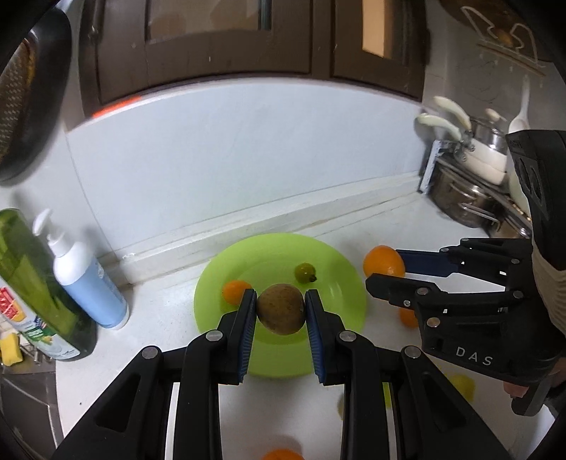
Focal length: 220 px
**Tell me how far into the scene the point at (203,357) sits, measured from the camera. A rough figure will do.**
approx. 7 cm

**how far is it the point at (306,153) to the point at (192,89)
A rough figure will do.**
approx. 20 cm

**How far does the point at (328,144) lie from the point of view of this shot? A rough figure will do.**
approx. 33 cm

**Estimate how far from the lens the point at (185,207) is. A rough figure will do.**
approx. 28 cm

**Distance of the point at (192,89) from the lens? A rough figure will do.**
approx. 19 cm

